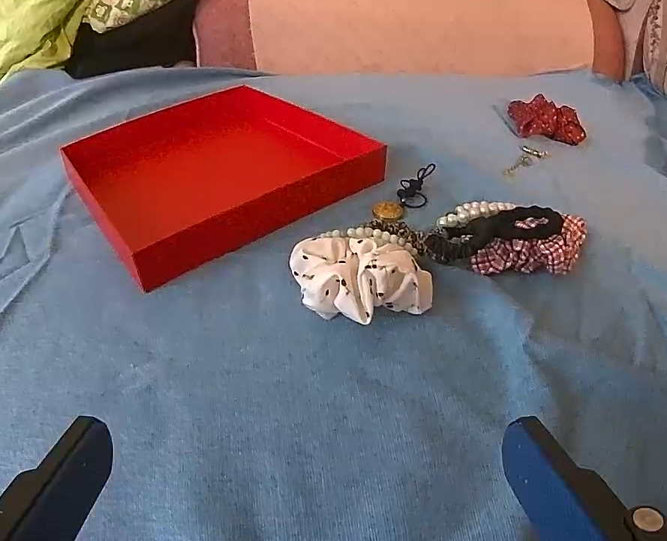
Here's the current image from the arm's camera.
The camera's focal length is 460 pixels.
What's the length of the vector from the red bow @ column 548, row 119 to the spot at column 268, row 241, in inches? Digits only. 14.2
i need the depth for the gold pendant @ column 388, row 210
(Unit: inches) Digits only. 14.8
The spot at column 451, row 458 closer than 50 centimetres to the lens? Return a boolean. True
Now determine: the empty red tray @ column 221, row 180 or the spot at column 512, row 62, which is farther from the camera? spot at column 512, row 62
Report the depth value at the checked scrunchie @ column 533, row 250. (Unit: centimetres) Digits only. 29.4
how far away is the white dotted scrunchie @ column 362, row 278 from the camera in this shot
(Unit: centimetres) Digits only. 25.8
